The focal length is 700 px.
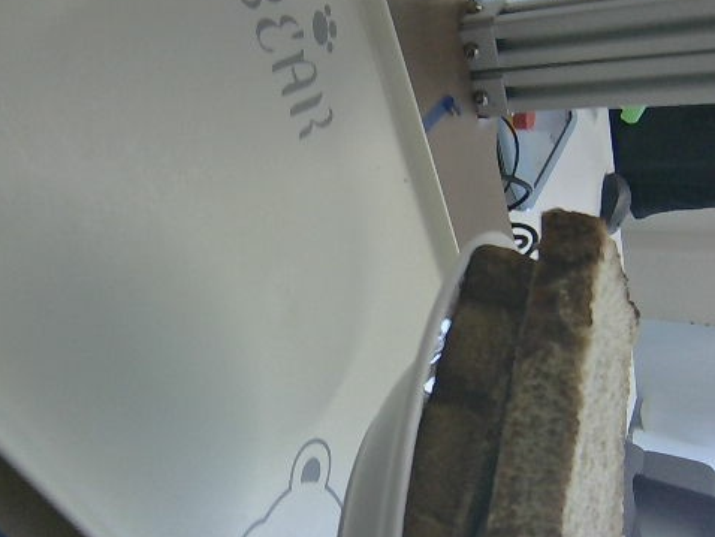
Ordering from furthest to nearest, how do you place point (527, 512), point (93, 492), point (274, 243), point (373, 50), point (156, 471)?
point (373, 50) > point (274, 243) > point (156, 471) > point (93, 492) > point (527, 512)

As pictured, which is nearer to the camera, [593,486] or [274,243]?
[593,486]

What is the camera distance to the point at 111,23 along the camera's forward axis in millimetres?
224

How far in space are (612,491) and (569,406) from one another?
3.9cm

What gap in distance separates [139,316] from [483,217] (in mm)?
309

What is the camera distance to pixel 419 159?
0.401 meters

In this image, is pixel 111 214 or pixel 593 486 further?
pixel 111 214

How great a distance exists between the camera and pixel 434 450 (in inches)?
6.01

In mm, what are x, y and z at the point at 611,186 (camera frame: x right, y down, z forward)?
(438, -142, 1236)

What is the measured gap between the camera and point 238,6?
10.79 inches

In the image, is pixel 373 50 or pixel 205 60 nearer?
pixel 205 60

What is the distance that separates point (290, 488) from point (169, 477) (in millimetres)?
81

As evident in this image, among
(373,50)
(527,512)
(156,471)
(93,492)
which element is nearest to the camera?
(527,512)

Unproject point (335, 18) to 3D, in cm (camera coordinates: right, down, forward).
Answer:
(-1.0, -11.7, 33.0)

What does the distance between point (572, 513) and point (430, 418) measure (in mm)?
38

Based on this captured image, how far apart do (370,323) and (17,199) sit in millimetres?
211

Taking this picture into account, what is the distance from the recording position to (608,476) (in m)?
0.157

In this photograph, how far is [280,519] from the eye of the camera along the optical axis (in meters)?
0.317

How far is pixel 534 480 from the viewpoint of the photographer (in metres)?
0.129

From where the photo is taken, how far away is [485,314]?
17.0 cm

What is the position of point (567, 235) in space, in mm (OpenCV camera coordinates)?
(47, -7, 160)

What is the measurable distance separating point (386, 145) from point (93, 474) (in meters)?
0.227

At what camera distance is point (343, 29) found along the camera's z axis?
0.336 m
